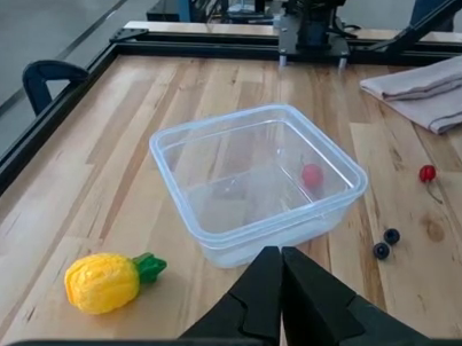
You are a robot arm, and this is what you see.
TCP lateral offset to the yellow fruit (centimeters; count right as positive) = -12.6
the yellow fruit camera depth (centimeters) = 29.0
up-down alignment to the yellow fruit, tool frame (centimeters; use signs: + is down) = 9.9
